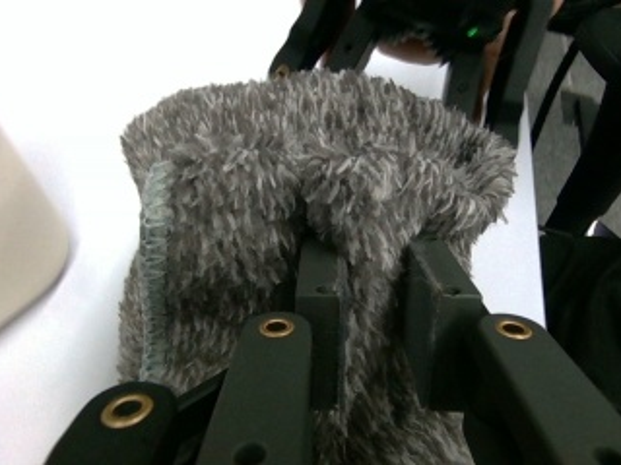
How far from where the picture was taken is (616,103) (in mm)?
394

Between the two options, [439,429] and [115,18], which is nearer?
[439,429]

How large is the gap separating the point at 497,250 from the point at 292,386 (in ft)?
0.755

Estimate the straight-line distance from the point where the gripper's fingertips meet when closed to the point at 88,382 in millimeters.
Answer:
162

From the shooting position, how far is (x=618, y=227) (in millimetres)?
1079

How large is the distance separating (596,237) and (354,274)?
1.413 feet

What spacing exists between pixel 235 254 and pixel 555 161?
138.5 centimetres

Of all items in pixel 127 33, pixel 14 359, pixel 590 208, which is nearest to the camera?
pixel 14 359

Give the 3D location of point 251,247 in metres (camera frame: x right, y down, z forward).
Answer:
(-0.013, 0.003, 0.093)

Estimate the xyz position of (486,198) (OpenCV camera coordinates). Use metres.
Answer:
(0.041, -0.008, 0.096)

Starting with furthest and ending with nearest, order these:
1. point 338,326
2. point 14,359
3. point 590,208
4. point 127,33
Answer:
point 590,208 → point 127,33 → point 14,359 → point 338,326

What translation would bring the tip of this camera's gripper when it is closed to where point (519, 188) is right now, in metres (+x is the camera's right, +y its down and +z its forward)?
(0.128, -0.038, 0.169)

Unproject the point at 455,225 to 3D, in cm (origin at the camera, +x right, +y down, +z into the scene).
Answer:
(3.3, -0.2, 9.5)

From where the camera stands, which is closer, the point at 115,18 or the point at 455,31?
the point at 455,31

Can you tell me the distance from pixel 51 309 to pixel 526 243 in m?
0.273

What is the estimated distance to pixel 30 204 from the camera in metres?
0.202

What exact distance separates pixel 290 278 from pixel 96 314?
0.164 metres

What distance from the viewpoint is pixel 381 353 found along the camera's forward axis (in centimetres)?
9.3

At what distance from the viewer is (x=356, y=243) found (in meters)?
0.088

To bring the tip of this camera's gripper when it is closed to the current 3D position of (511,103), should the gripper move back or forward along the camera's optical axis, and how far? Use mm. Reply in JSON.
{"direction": "forward", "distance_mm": 24}

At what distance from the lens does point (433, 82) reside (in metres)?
0.329

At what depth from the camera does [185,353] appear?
0.323 ft

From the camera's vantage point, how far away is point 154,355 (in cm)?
9.7

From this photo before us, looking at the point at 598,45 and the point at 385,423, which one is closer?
the point at 385,423

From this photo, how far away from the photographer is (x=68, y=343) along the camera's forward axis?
0.211m

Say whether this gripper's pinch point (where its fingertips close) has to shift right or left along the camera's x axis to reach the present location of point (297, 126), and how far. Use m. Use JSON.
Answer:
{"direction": "left", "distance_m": 0.019}

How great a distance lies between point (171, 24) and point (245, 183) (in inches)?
12.21
